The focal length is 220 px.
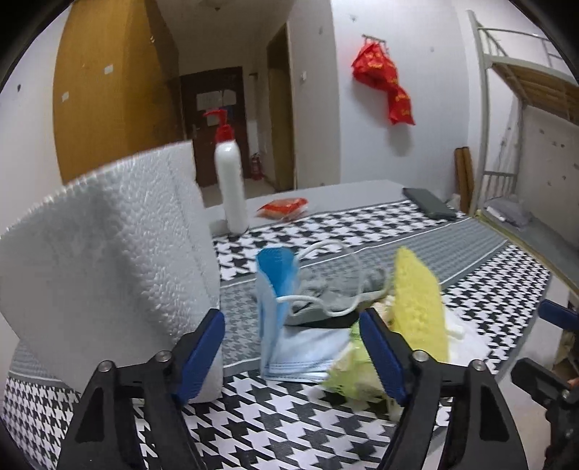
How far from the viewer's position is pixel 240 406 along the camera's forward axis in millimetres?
131

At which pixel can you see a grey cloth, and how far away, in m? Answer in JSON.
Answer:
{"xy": [336, 289], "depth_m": 0.202}

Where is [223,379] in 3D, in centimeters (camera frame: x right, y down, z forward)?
(-5.4, 10.2, 15.1)

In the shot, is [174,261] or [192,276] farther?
[192,276]

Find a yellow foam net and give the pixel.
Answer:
(419, 307)

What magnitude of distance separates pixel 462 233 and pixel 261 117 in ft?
10.806

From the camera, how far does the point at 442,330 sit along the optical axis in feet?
0.414

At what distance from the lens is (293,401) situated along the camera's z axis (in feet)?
0.442

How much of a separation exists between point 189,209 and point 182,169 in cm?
3.2

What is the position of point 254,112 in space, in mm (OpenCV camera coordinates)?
(-609, -2320, 3158)

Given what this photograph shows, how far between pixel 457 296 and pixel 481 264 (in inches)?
4.07

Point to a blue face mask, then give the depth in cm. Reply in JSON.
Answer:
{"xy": [278, 318], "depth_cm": 11.6}

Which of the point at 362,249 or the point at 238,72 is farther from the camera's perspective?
the point at 238,72

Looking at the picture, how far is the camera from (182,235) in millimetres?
124

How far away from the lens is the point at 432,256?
268 mm

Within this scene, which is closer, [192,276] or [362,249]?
[192,276]

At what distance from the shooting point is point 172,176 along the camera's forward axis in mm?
117

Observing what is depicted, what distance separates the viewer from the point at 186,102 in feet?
8.838

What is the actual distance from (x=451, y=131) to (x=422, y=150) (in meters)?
0.491

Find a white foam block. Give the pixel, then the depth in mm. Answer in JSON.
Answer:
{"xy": [105, 260], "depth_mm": 66}

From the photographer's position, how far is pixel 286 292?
111mm
